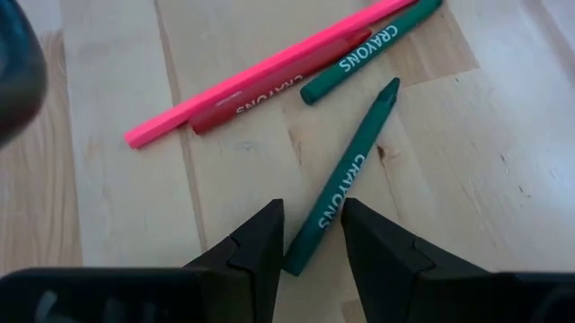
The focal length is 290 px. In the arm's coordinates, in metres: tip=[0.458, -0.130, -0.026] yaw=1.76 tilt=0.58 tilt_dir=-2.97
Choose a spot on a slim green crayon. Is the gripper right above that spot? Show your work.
Slim green crayon: pixel (341, 189)
Where the gripper would land: (316, 215)
Error right in the picture: about 0.004 m
Error up in the picture: about 0.005 m
Picture right, in the arm's axes = (cos(yaw), sin(yaw)) = (cos(1.76), sin(1.76)) = (-0.188, 0.982)
Picture up, in the arm's axes = (-sin(yaw), cos(yaw)) = (-0.982, -0.188)
Move = error right * picture right + error up * picture up = 0.004 * (-0.188, 0.982) + 0.005 * (-0.982, -0.188) = (-0.006, 0.003) m
Target = tip + move = (0.458, -0.130) + (-0.006, 0.003) = (0.452, -0.127) m
Distance to move = sqrt((-0.006)^2 + 0.003^2) = 0.007 m
Lined up (within 0.02 m)? 0.007 < 0.02, so yes
